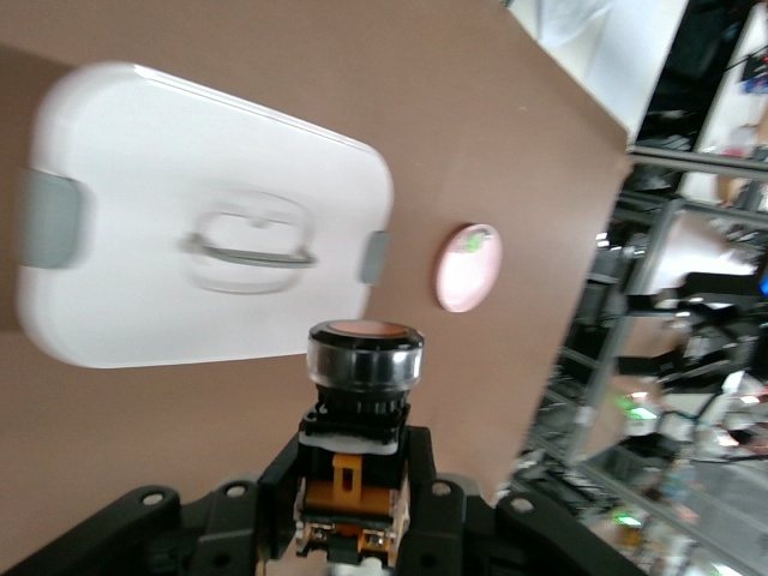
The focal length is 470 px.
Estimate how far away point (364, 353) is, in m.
0.126
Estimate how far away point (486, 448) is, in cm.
130.5
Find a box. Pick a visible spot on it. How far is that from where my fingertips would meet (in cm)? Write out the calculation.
Where the fingertips would meet: at (358, 469), depth ~ 16.4 cm
Box: at (144, 287), depth ~ 37.5 cm
Forward = object depth - fingertip depth = 37.5 - 16.4 = 21.1 cm
Right of the fingertips ~ -18.7 cm
Down from the fingertips ~ -6.7 cm
Straight-line distance = sqrt(forward**2 + right**2 + down**2) = sqrt(21.1**2 + (-18.7)**2 + (-6.7)**2) = 29.0 cm
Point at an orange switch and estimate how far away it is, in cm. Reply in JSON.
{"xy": [361, 408], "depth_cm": 13.1}
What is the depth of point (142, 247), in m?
0.363
